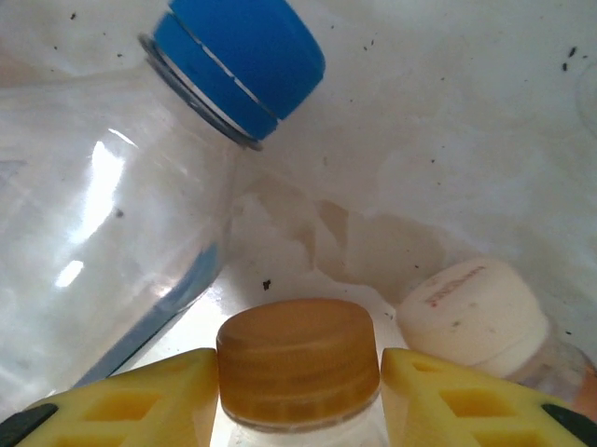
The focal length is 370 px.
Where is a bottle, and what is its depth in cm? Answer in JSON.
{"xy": [299, 367], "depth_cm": 8.2}
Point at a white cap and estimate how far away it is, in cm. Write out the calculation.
Location: (473, 316)
Endpoints: (430, 354), (526, 285)
Size in pixels = √((526 − 430)² + (354 − 285)²) = 118 px
Actual size ≈ 2.6 cm
Depth = focal length × actual size / size in pixels = 370 × 2.6 / 118 = 8.2 cm
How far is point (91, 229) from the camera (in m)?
0.115
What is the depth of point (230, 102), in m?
0.066
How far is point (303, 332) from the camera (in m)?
0.088
